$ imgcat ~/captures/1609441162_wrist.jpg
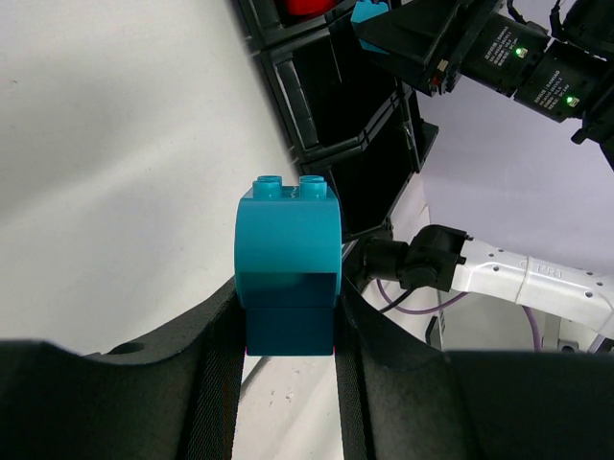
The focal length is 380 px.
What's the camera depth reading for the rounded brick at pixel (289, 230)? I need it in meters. It's 0.108 m away.
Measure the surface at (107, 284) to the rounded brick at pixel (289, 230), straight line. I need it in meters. Straight line: 0.211 m.
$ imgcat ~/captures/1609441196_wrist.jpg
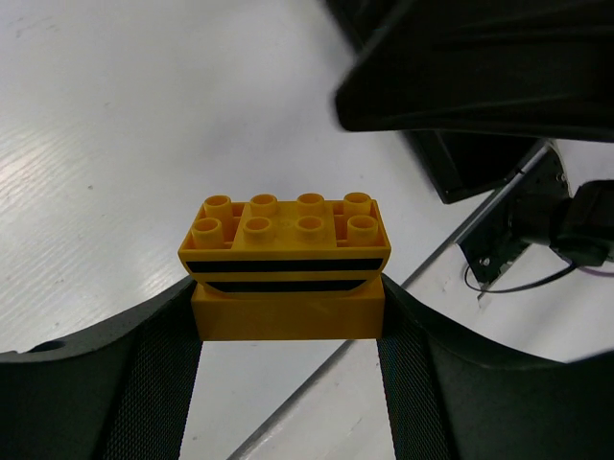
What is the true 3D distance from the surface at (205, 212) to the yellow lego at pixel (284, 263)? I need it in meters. Estimated: 0.033 m.
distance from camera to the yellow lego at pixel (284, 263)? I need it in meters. Roughly 0.108 m.
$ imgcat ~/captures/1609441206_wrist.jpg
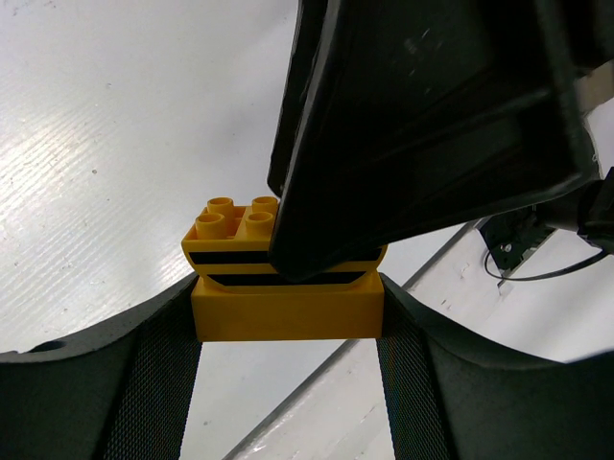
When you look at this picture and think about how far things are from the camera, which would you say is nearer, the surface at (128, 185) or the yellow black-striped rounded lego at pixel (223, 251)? Looks like the yellow black-striped rounded lego at pixel (223, 251).
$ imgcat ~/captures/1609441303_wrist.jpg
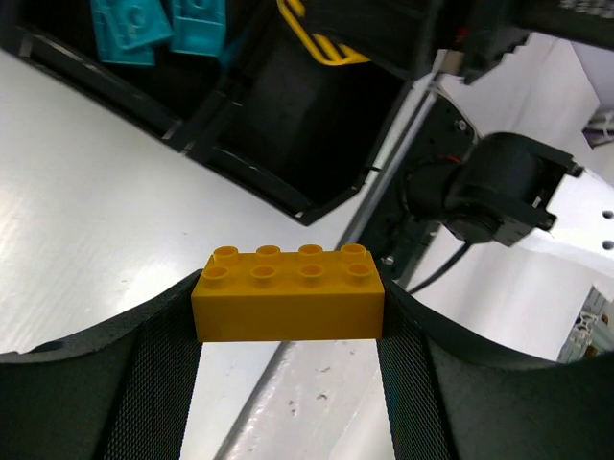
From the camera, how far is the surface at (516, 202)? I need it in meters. Close to 0.272 m.
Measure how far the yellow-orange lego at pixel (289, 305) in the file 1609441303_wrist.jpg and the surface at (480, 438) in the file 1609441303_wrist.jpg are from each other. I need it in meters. 0.067 m
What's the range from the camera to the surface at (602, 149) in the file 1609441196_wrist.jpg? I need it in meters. Depth: 0.549 m.
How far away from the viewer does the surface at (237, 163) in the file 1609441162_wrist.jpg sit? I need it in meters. Looks like 0.362 m.
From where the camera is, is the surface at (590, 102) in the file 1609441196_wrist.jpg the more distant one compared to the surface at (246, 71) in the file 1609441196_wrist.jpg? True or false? false
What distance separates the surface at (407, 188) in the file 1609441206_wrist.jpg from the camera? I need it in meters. 0.091 m or so.
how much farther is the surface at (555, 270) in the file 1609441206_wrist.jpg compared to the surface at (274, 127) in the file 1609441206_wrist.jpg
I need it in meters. 0.203 m more distance.
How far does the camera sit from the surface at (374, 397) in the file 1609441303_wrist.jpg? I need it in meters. Roughly 0.454 m from the viewpoint.
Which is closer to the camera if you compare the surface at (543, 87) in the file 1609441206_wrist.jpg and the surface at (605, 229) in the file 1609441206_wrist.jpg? Going with the surface at (543, 87) in the file 1609441206_wrist.jpg.
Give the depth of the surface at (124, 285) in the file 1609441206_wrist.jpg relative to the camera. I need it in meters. That's 0.303 m.
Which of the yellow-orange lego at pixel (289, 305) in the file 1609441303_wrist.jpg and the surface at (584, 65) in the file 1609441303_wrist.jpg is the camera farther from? I think the surface at (584, 65) in the file 1609441303_wrist.jpg.
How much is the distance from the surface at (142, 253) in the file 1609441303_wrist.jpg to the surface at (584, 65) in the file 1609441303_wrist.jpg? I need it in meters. Roughly 0.611 m.
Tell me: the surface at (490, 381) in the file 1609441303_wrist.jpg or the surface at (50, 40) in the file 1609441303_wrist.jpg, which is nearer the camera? The surface at (490, 381) in the file 1609441303_wrist.jpg, I think.
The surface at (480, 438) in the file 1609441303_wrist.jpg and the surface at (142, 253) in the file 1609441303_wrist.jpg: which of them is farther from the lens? The surface at (142, 253) in the file 1609441303_wrist.jpg is farther.
